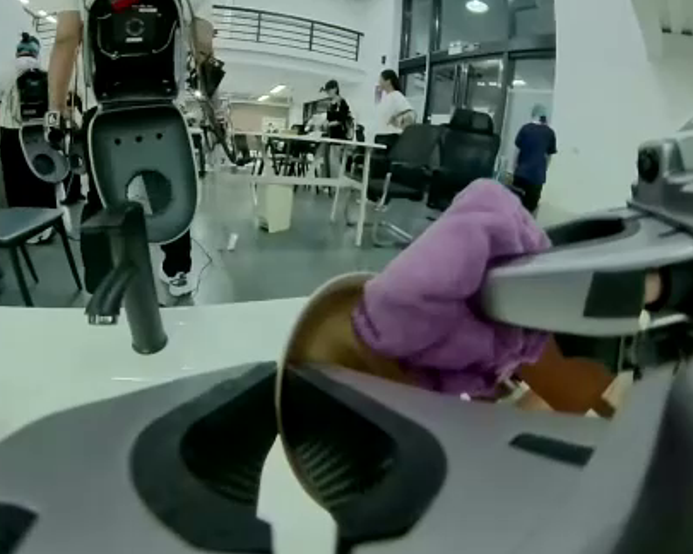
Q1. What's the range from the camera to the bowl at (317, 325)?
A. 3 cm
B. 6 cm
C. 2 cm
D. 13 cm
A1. D. 13 cm

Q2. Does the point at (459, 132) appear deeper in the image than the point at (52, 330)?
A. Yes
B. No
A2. A. Yes

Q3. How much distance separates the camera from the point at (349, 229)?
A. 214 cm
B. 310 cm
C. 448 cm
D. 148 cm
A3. A. 214 cm

